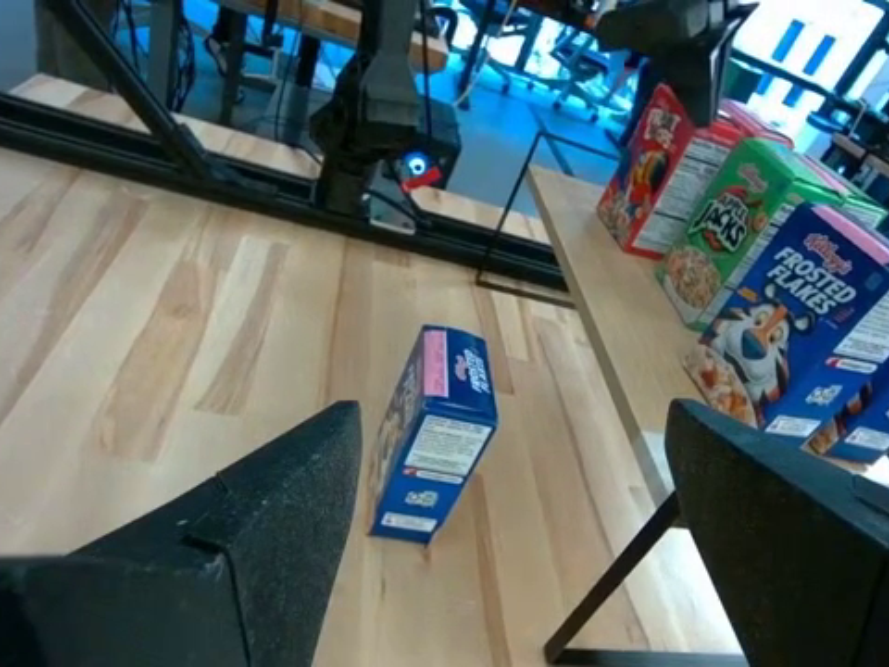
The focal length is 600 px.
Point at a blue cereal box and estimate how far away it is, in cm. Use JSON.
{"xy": [441, 415], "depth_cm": 31.6}
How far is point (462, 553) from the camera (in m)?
0.392
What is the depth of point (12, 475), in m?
0.330
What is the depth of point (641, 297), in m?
0.444
